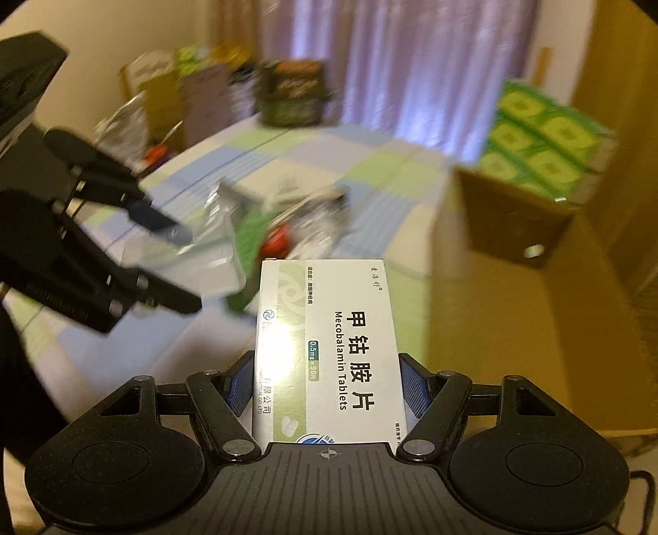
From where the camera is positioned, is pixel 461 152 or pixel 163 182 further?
pixel 461 152

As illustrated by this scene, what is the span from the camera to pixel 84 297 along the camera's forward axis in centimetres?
10.1

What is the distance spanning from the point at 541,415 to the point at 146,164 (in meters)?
1.288

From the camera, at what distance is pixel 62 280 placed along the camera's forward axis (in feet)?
0.305

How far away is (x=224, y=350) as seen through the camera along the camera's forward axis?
0.955 feet

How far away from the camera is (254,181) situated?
1.663 ft

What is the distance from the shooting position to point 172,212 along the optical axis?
435mm

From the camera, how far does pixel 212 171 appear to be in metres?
0.524

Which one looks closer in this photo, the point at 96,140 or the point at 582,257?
the point at 582,257

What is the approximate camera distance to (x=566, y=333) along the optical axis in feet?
1.064

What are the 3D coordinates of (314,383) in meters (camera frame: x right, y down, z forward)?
(-0.005, 0.040, 0.121)

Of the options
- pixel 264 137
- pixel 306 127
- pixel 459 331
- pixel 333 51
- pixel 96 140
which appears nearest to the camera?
pixel 459 331

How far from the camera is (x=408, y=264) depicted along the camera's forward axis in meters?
0.400

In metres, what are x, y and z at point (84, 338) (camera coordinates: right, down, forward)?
(-0.281, 0.061, 0.273)

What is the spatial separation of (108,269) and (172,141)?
1293mm

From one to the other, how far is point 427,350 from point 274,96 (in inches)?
24.56

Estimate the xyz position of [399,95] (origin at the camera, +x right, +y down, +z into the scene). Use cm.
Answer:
(37.1, -97.2, 134.1)

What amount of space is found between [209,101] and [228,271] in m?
1.401

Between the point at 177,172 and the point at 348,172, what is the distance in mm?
330

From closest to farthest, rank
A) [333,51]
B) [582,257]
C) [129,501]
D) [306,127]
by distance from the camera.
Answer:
[129,501] < [582,257] < [306,127] < [333,51]

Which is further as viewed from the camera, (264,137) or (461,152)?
(461,152)

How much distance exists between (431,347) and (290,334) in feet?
0.696

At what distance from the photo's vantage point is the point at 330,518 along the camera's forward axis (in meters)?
0.040
